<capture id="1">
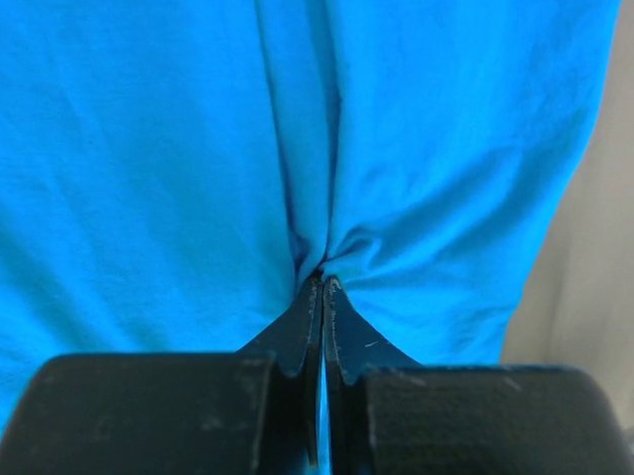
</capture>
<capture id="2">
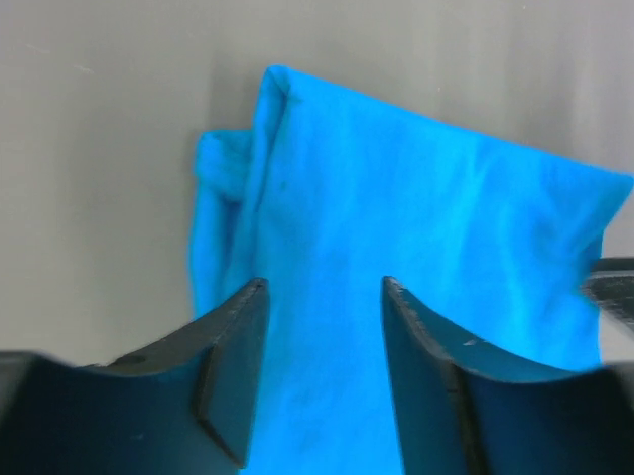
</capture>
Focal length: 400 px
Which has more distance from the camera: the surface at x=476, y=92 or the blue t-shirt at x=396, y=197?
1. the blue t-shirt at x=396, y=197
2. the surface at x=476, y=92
2. the surface at x=476, y=92
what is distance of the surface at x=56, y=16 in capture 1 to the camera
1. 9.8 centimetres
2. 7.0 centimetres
1. 9.8 centimetres
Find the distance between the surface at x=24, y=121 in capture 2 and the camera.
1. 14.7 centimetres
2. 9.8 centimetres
1. 14.7 centimetres
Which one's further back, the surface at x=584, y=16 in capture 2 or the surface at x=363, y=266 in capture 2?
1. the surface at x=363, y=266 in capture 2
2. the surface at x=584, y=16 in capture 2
2. the surface at x=584, y=16 in capture 2
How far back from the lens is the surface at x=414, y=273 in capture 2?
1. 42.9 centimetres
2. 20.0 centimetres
2. 20.0 centimetres
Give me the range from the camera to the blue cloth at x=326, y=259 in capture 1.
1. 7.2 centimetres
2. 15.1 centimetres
2. 15.1 centimetres
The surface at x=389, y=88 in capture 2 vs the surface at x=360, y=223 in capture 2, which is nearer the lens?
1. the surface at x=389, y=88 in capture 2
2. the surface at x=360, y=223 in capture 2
2. the surface at x=360, y=223 in capture 2
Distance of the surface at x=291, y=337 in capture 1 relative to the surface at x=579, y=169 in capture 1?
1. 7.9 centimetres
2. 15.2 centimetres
2. 15.2 centimetres
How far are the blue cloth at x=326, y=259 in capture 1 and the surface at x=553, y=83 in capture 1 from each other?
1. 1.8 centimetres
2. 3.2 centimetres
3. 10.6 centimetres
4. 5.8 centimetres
3. 10.6 centimetres
